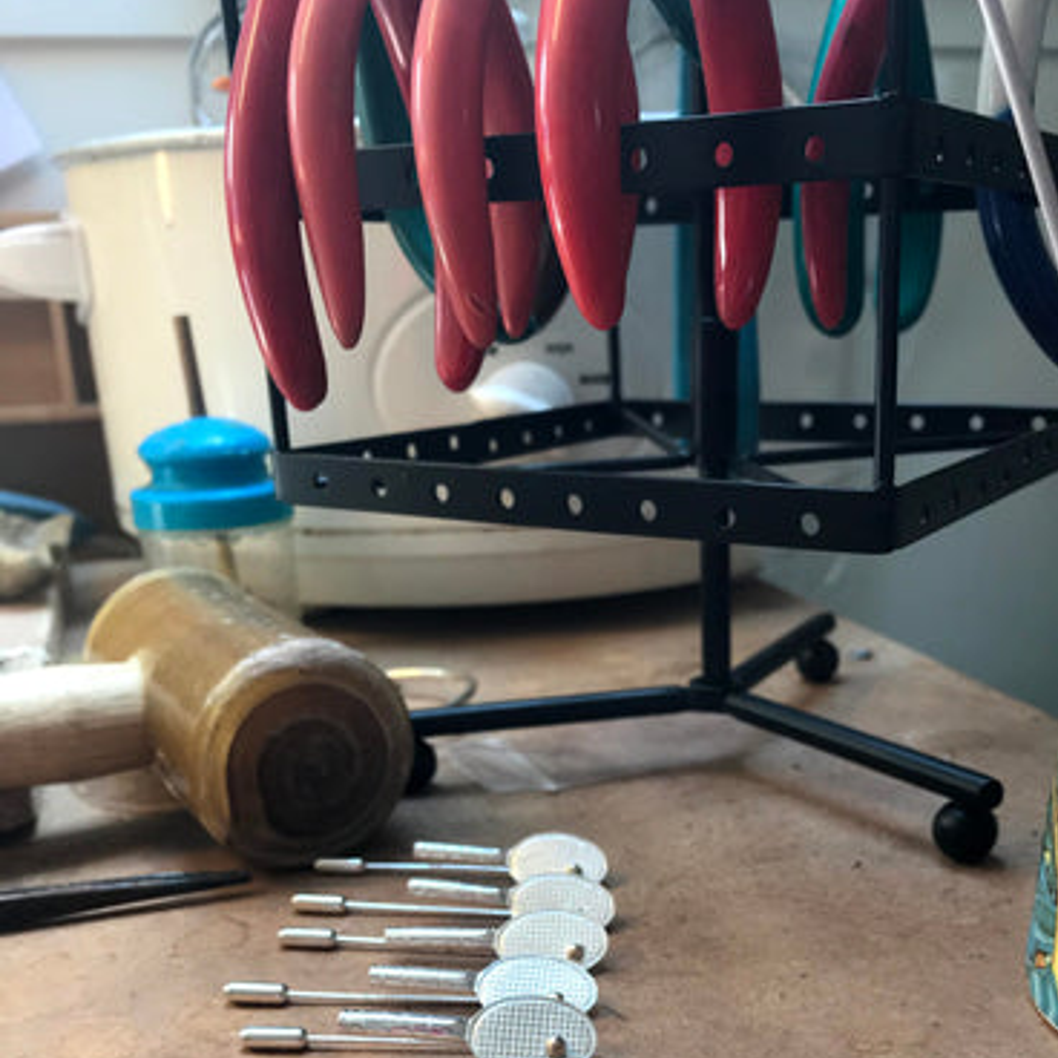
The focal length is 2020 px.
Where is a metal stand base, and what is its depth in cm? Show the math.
Location: (746, 705)
Opposite edges: (418, 711), (999, 786)
Size in the image = √((999 - 418)² + (786 - 711)²) = 586 px
Real size ≈ 16.9 cm
Depth = focal length × real size / size in the image = 2020 × 16.9 / 586 = 58.3 cm
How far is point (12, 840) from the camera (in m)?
0.53
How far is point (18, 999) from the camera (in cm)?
44.0
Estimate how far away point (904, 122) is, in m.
0.39
